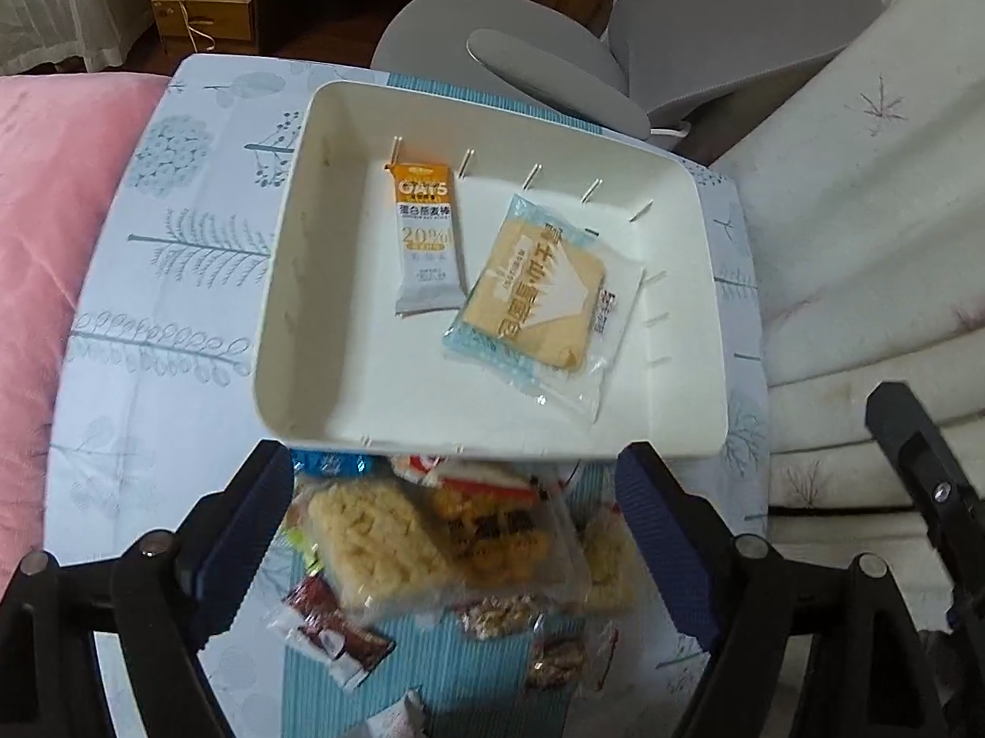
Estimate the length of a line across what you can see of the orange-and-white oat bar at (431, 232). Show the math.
True size ≈ 4.6 cm
Edges: (399, 235), (458, 231)
Size in pixels = √((458 - 399)² + (235 - 231)²) = 59 px
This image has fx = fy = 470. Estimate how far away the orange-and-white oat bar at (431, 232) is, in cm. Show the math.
Depth = focal length · true size / size in pixels = 470 · 4.6 / 59 = 36.6 cm
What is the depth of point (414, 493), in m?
0.293
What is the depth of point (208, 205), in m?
0.343
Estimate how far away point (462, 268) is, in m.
0.375
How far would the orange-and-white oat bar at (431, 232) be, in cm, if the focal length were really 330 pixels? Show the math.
Depth = focal length · true size / size in pixels = 330 · 4.6 / 59 = 25.7 cm
